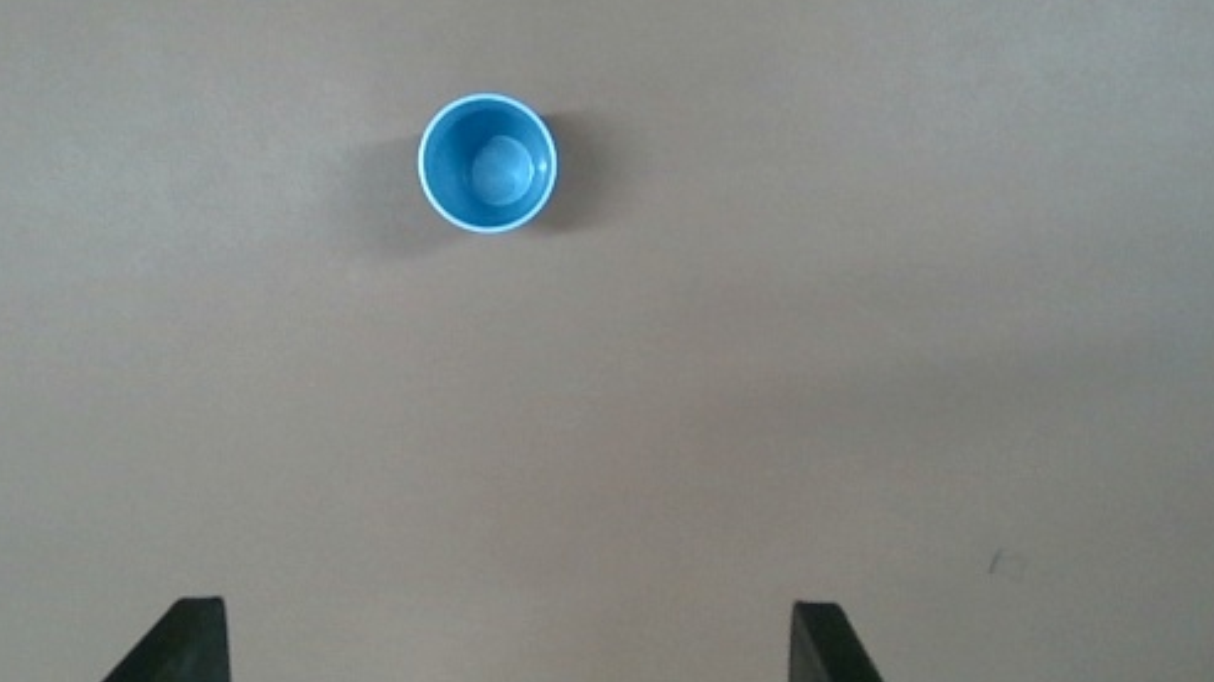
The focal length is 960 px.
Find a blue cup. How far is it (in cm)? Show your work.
Pixel: (488, 151)
Edges: (419, 163), (555, 163)
Span in the image = 555 - 419 = 136 px
Real span ≈ 8.1 cm
Depth = focal length × real span / span in the image = 960 × 8.1 / 136 = 57.2 cm
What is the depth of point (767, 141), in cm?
64.6
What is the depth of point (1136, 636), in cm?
68.8
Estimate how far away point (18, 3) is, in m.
0.624
